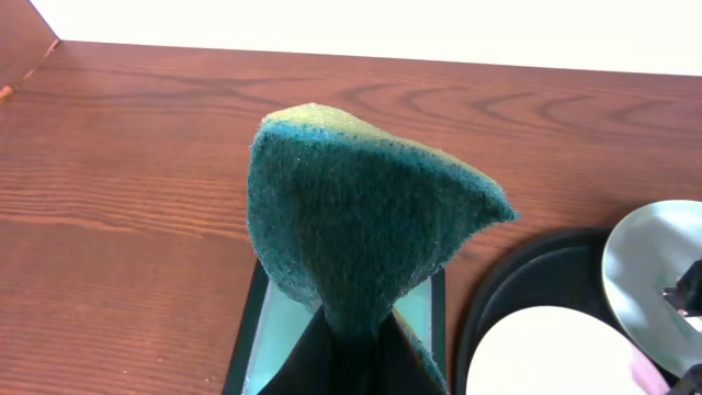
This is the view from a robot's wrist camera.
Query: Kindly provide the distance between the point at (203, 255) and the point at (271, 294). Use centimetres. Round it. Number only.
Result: 10
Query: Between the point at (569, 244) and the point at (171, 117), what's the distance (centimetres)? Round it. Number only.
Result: 55
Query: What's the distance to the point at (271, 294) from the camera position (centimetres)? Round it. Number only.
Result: 37
